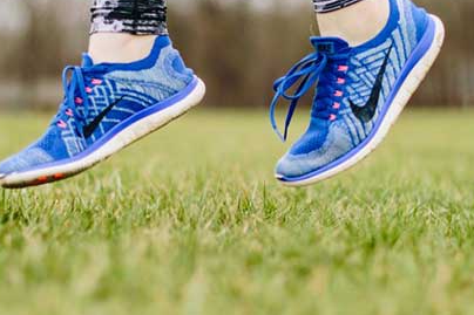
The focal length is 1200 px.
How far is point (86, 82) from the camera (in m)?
1.386
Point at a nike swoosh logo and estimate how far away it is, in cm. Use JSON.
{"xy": [373, 96], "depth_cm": 141.5}
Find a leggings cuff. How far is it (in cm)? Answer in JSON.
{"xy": [130, 21], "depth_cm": 139.3}
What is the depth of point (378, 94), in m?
1.417
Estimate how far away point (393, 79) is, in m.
1.431
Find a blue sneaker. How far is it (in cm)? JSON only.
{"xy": [106, 114], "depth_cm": 137.7}
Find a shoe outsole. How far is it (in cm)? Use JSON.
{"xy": [112, 141], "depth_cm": 136.1}
